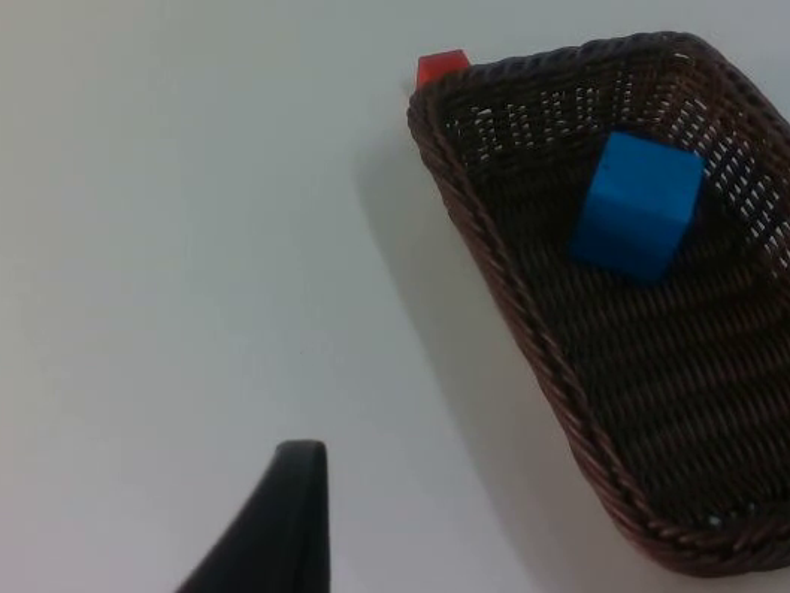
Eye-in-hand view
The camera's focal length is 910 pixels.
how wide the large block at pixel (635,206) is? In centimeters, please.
The large block at pixel (635,206) measures 5.1 centimeters across.
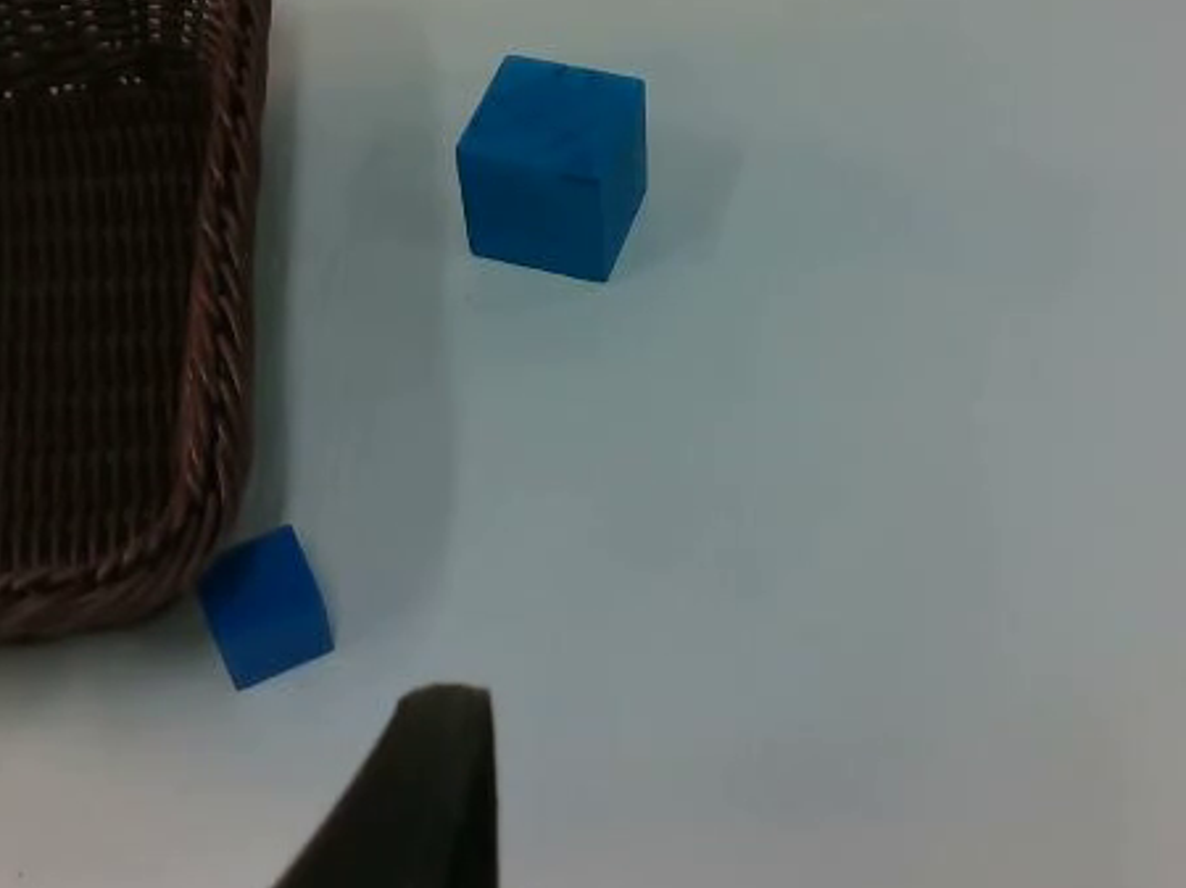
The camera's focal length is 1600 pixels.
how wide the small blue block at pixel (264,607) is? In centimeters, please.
The small blue block at pixel (264,607) measures 3.0 centimeters across.
